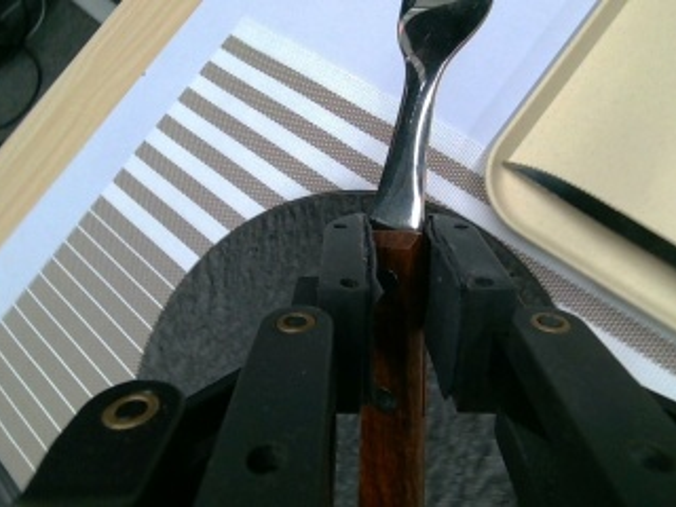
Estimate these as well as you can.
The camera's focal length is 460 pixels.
Operator: Depth estimate for the fork seen at (408,159), please. [cm] Roughly is fine.
Robot: 10 cm
Operator: Depth estimate for the dark round plate seen at (235,294), please. [cm] Roughly is fine.
Robot: 24 cm
Operator: Depth estimate for the striped mat seen at (129,212), please. [cm] Roughly is fine.
Robot: 29 cm
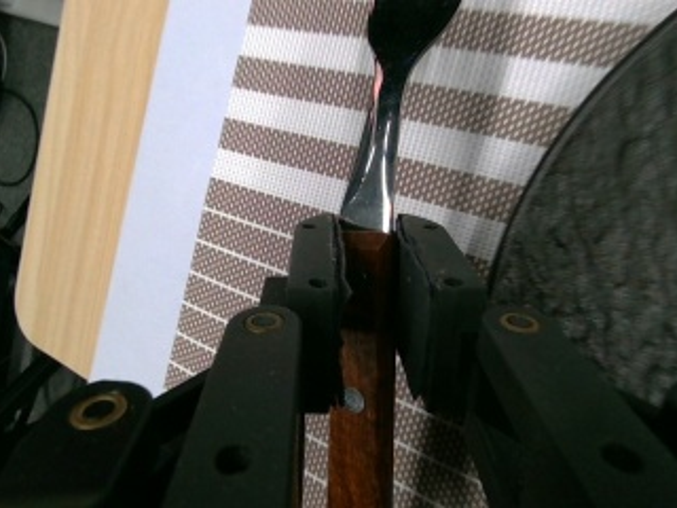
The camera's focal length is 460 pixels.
Operator: Depth estimate for the brown handle seen at (364,350), please. [cm] Roughly is fine.
Robot: 10 cm
Operator: Depth estimate for the fork seen at (383,159), please. [cm] Roughly is fine.
Robot: 10 cm
Operator: Depth estimate for point (123,193), please. [cm] Roughly is fine.
Robot: 22 cm
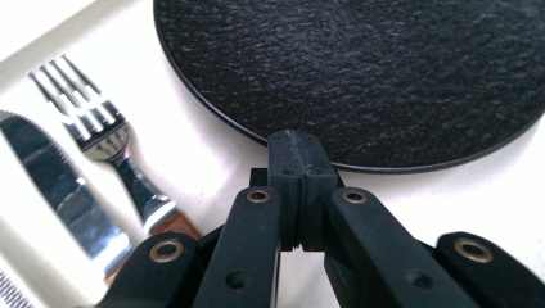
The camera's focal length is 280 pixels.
Operator: Depth estimate for the serrated knife seen at (52,186), please. [cm] Roughly is fine.
Robot: 11 cm
Operator: Depth estimate for the plate seen at (359,71), please. [cm] Roughly is fine.
Robot: 14 cm
Operator: Depth estimate for the fork seen at (106,137), please. [cm] Roughly is fine.
Robot: 13 cm
